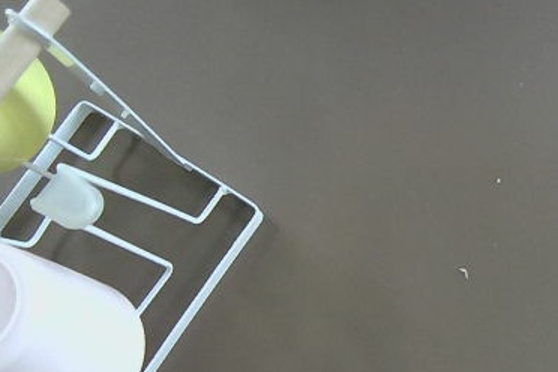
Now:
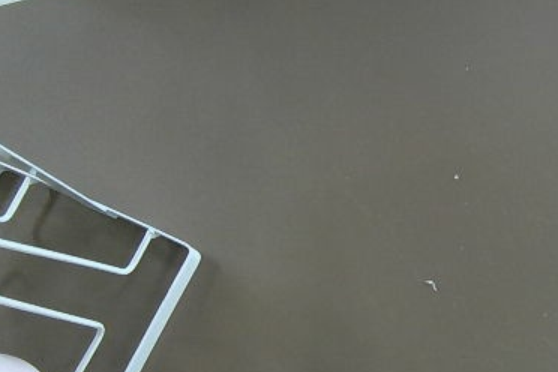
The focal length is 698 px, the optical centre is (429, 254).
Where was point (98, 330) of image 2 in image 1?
[167, 268]
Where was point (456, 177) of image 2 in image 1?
[498, 181]
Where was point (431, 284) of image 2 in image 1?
[464, 272]
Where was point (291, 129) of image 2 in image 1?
[358, 114]
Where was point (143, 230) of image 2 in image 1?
[215, 186]
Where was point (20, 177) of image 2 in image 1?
[108, 121]
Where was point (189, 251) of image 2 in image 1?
[256, 211]
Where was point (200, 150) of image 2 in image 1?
[273, 121]
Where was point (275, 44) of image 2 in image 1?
[352, 34]
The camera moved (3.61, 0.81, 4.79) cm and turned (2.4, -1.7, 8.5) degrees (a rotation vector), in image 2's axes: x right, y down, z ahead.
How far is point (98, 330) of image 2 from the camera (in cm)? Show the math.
Same point in image 1: (167, 268)
Lens distortion: small
Without the rotation = (167, 268) rotated by (-2.4, 1.7, -8.5) degrees = (197, 334)
Parallax in x = 197 − 98 = 99 px
Pixels from centre = 197 − 429 = -232 px
Depth = (focal length × move right − pixels from centre × move ahead) ÷ parallax = (698 × 3.61 − (-232) × 4.79) ÷ 99 = (2519.78 − (-1111.28)) ÷ 99 = 3631.06 ÷ 99 = 36.7 cm
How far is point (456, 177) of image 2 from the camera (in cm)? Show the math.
Same point in image 1: (498, 181)
Lens distortion: small
Without the rotation = (498, 181) rotated by (-2.4, 1.7, -8.5) degrees = (509, 199)
Parallax in x = 509 − 456 = 53 px
Pixels from centre = 509 − 429 = 80 px
Depth = (focal length × move right − pixels from centre × move ahead) ÷ parallax = (698 × 3.61 − 80 × 4.79) ÷ 53 = (2519.78 − 383.2) ÷ 53 = 2136.58 ÷ 53 = 40.3 cm
